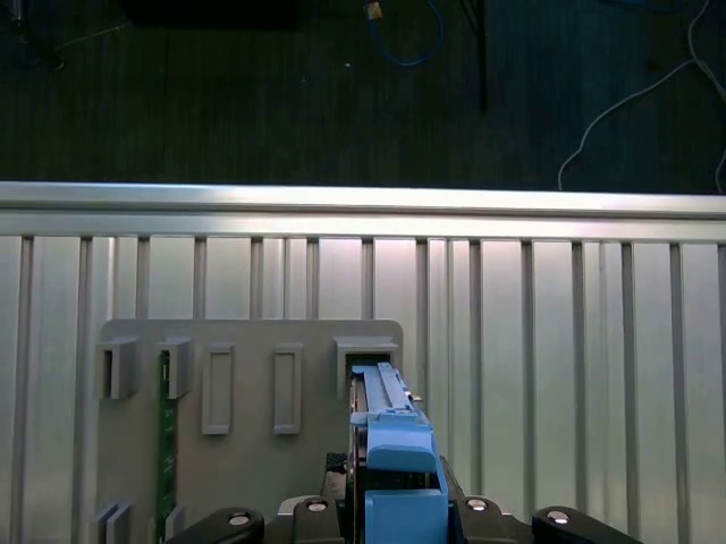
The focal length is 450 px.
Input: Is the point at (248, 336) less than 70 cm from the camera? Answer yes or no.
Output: yes
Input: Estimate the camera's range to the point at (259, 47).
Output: 115.8 cm
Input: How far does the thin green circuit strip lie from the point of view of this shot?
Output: 28.6 cm
